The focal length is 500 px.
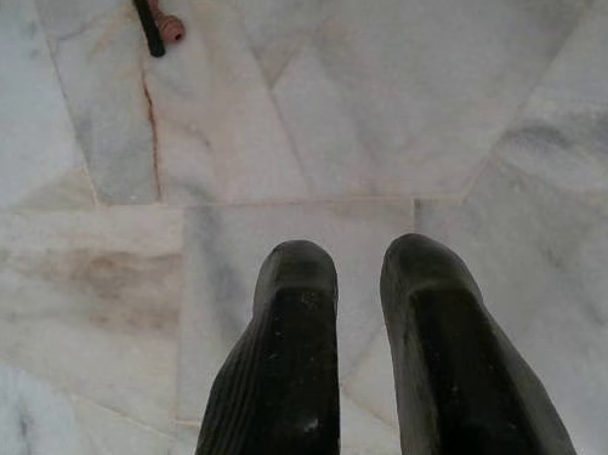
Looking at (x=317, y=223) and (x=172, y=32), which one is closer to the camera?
(x=317, y=223)

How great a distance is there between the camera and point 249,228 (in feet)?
2.143

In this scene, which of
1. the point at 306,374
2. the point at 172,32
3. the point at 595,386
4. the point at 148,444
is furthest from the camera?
the point at 172,32

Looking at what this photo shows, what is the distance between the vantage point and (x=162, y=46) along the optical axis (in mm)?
724

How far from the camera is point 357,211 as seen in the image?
0.630 m

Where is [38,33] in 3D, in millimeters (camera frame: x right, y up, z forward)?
(-425, 311, 809)

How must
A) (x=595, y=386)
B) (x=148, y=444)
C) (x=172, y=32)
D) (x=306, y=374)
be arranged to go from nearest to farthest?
(x=306, y=374), (x=595, y=386), (x=148, y=444), (x=172, y=32)

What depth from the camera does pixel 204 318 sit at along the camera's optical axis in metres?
0.640

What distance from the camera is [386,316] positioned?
0.090m

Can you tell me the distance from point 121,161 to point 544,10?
2.005 ft

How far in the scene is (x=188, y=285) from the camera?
653 millimetres

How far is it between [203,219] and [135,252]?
10.5 cm

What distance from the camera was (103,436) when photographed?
24.86 inches

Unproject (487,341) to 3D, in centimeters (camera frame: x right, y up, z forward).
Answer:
(2.4, -1.5, 6.3)

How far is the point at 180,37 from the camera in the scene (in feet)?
2.401

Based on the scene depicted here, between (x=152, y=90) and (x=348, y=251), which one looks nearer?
(x=348, y=251)

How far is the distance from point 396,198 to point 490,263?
0.141m

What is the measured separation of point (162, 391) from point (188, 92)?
0.408 metres

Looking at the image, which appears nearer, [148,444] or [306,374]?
[306,374]

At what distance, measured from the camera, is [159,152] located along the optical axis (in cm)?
70.4

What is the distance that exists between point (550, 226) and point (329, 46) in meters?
0.375

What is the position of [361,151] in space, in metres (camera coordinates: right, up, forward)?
(0.075, 0.100, 0.645)

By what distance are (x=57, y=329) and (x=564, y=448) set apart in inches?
28.53
